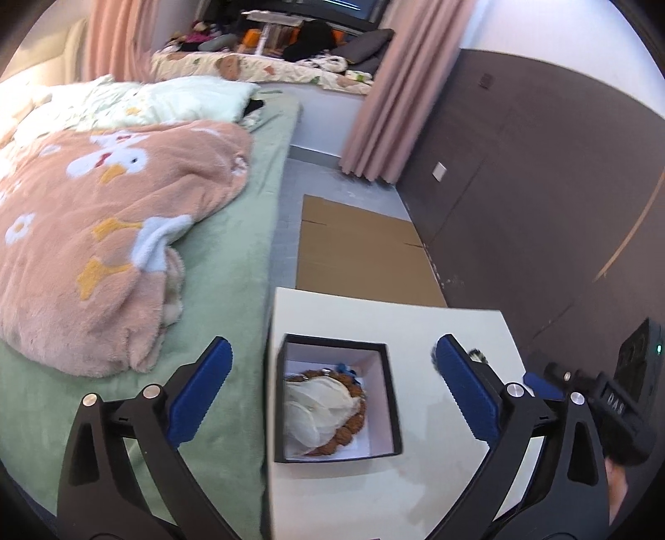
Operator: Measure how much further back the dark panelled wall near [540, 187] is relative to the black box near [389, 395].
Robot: about 0.437 meters
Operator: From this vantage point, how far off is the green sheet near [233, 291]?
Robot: about 0.308 meters
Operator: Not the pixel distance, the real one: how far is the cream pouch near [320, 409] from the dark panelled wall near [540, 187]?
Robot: about 0.974 meters
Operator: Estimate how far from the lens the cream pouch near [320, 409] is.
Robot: about 0.205 meters
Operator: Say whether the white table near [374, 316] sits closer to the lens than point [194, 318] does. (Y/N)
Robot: N
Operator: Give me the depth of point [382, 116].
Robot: about 1.327 meters
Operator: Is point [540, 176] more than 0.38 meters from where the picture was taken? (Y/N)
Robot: Y
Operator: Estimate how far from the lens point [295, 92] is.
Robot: about 1.315 meters
